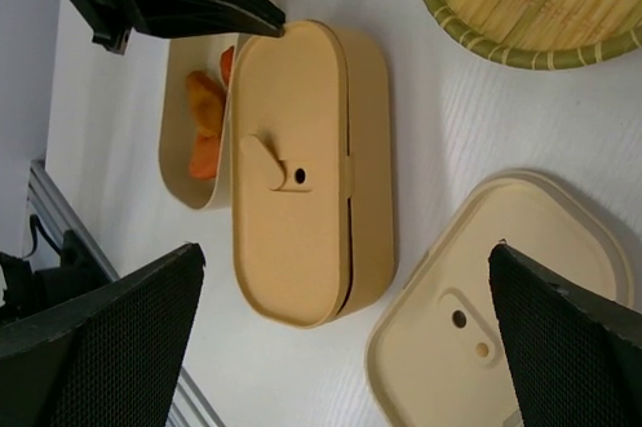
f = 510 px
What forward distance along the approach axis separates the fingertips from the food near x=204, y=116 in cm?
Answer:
23.6 cm
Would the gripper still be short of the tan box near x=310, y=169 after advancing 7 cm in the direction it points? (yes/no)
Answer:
yes
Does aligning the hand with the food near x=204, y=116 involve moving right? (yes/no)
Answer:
no
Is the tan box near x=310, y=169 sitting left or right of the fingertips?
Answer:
left
